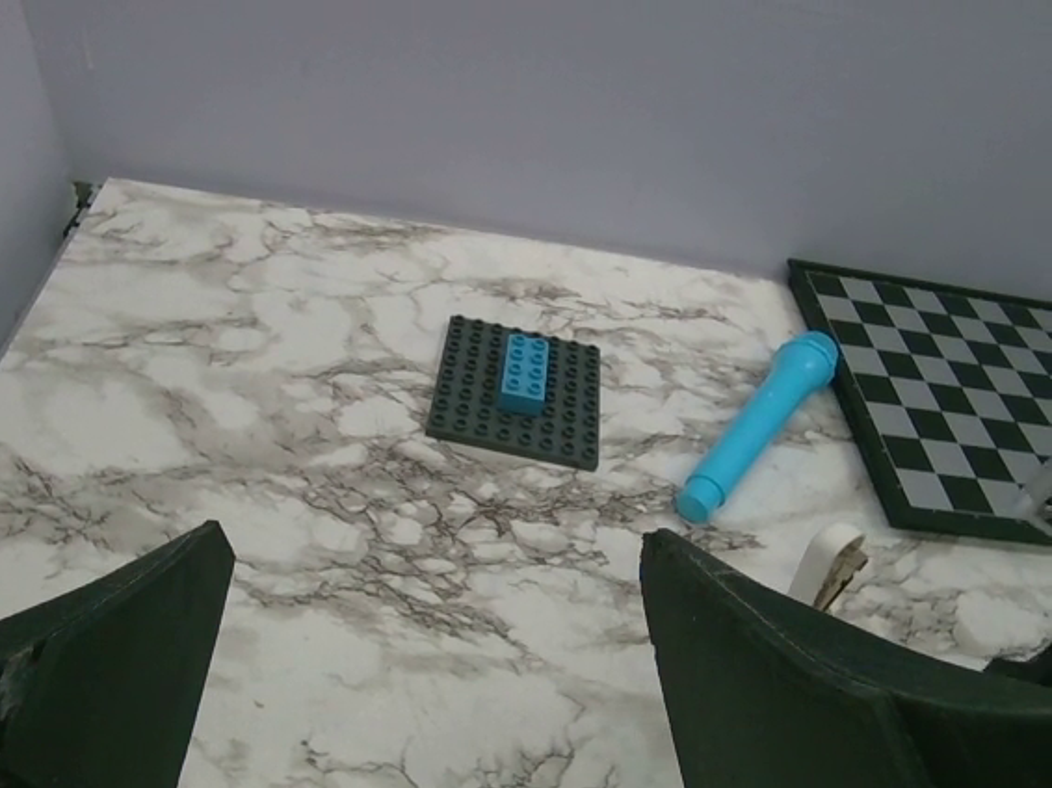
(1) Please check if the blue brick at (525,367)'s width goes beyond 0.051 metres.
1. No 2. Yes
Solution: 1.
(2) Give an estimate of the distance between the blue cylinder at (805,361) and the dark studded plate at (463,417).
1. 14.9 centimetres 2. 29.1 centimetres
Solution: 2.
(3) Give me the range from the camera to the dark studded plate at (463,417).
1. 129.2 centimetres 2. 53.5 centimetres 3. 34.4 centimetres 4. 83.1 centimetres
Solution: 2.
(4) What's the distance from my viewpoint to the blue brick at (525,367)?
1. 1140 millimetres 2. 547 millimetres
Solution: 2.
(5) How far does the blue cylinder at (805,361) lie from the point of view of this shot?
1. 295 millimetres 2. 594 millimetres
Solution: 2.
